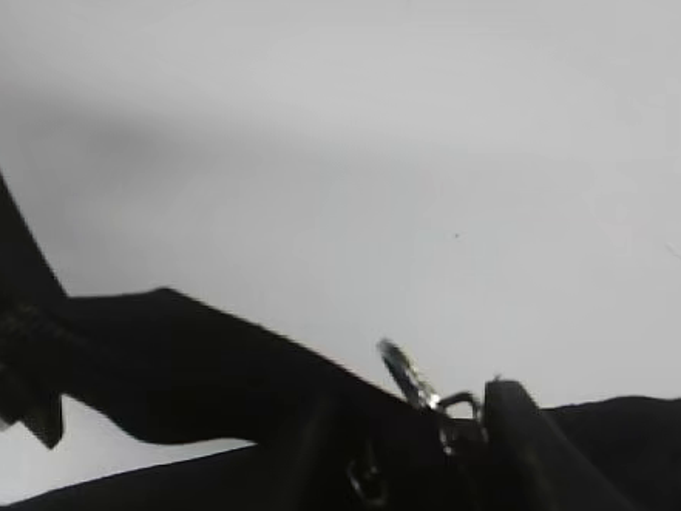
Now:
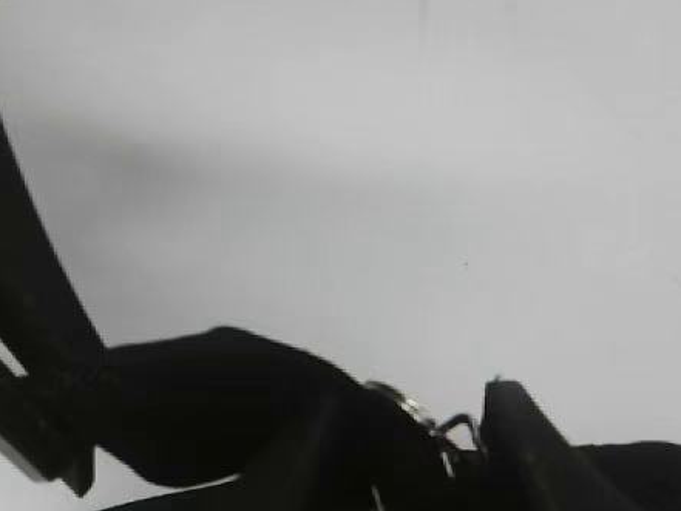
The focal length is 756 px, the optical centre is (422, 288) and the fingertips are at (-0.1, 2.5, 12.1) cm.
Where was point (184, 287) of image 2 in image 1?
[163, 255]
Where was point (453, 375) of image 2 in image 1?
[442, 341]
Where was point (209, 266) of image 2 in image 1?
[189, 234]
